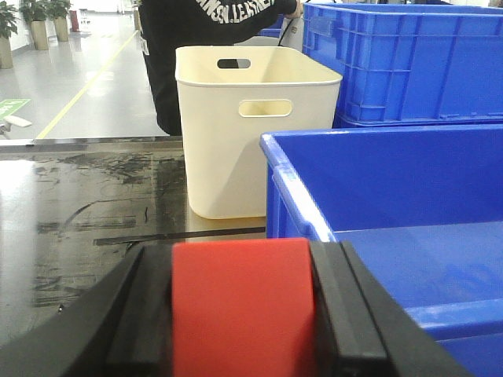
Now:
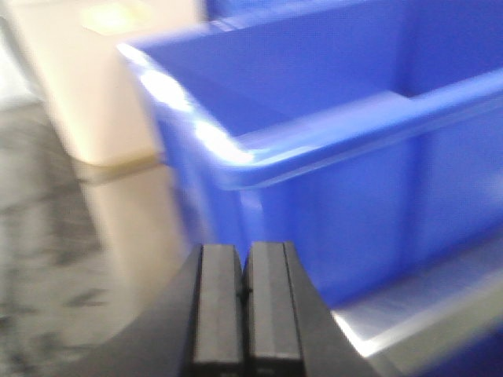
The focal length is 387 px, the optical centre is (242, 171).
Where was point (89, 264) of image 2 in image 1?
hidden
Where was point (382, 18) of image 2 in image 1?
out of view
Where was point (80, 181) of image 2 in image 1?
[189, 234]
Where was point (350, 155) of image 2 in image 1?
[480, 338]
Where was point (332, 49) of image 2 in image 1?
[453, 166]
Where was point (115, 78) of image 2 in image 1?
[243, 153]
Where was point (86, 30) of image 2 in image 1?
[232, 112]
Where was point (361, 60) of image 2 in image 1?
[481, 180]
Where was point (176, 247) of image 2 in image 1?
hidden
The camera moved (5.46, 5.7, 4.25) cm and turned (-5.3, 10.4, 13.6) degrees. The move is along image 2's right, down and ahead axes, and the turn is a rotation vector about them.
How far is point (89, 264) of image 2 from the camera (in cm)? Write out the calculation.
Same point in image 1: hidden, so can't triangulate
Estimated depth ~ 39.3 cm
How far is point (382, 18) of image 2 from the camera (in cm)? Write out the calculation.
Same point in image 1: out of view, so can't triangulate
Estimated depth ~ 59.5 cm
